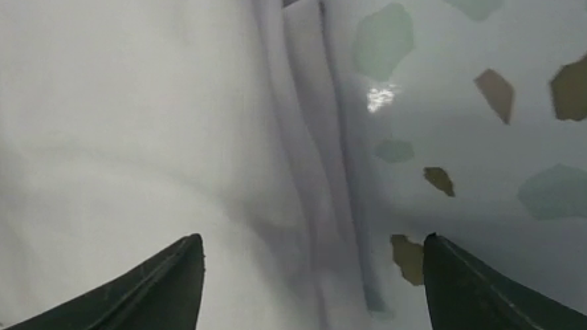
How far ahead of the fingertips is the cloth seen at (x=70, y=20), measured along the gripper's pointing direction in inches? Number only.
3.1
In the left-right direction, how far is the cloth seen at (x=70, y=20) from the fingers in inches?
left: 3.4
